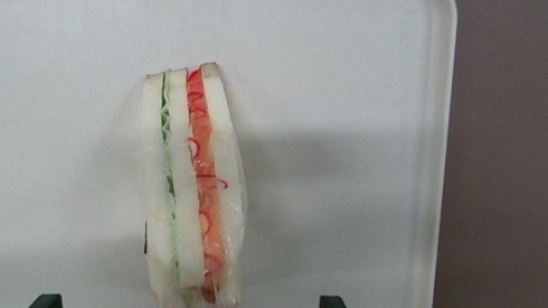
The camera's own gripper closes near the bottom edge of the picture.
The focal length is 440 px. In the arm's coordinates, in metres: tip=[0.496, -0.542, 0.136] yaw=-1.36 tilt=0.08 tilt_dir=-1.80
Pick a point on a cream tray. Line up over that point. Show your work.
Cream tray: pixel (0, 112)
Where the gripper would land: (193, 260)
Gap right in the picture ~ -0.118 m
Gap up in the picture ~ 0.063 m
Picture right, in the arm's axes = (cos(yaw), sin(yaw)) = (cos(-1.36), sin(-1.36)) = (0.209, -0.978)
Picture up, in the arm's axes = (-sin(yaw), cos(yaw)) = (0.978, 0.209)
Move = gap right * picture right + gap up * picture up = -0.118 * (0.209, -0.978) + 0.063 * (0.978, 0.209) = (0.037, 0.129) m
Target = tip + move = (0.496, -0.542) + (0.037, 0.129) = (0.533, -0.413) m
Distance to move = sqrt(0.037**2 + 0.129**2) = 0.134 m
Already lined up (within 0.02 m)? 0.134 >= 0.02, so no
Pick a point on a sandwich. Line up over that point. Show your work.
Sandwich: pixel (190, 192)
Where the gripper would land: (193, 260)
Gap right in the picture ~ 0.000 m
Gap up in the picture ~ 0.027 m
Picture right, in the arm's axes = (cos(yaw), sin(yaw)) = (cos(-1.36), sin(-1.36)) = (0.209, -0.978)
Picture up, in the arm's axes = (-sin(yaw), cos(yaw)) = (0.978, 0.209)
Move = gap right * picture right + gap up * picture up = 0.000 * (0.209, -0.978) + 0.027 * (0.978, 0.209) = (0.026, 0.006) m
Target = tip + move = (0.496, -0.542) + (0.026, 0.006) = (0.522, -0.536) m
Distance to move = sqrt(0.026**2 + 0.006**2) = 0.027 m
Already lined up (within 0.02 m)? 0.027 >= 0.02, so no
